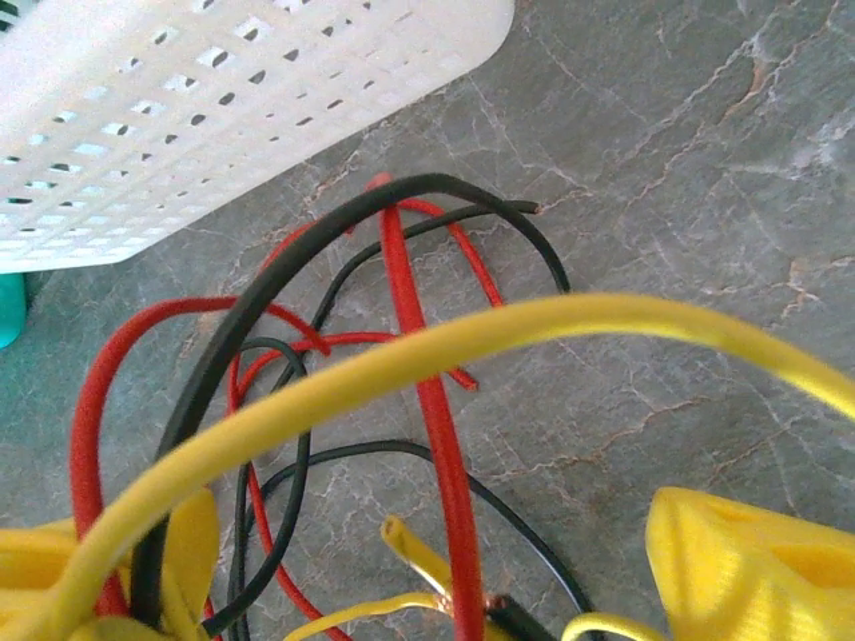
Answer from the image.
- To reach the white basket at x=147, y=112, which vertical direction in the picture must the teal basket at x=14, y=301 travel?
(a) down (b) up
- b
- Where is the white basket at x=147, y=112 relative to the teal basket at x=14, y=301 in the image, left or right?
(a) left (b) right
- b
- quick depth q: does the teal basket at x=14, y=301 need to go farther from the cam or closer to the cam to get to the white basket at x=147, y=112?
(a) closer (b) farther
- a
